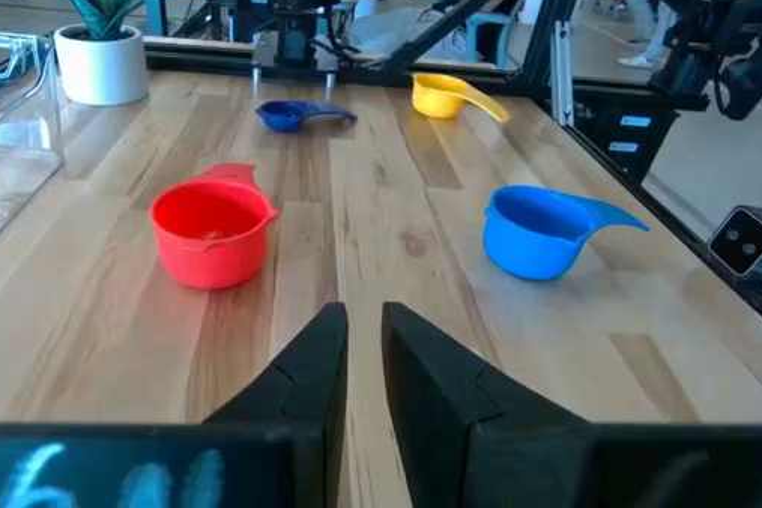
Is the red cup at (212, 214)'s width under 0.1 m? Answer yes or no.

yes

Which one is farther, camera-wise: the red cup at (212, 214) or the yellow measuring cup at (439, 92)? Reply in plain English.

The yellow measuring cup is farther.

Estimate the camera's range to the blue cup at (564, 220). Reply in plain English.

About 0.382 m.

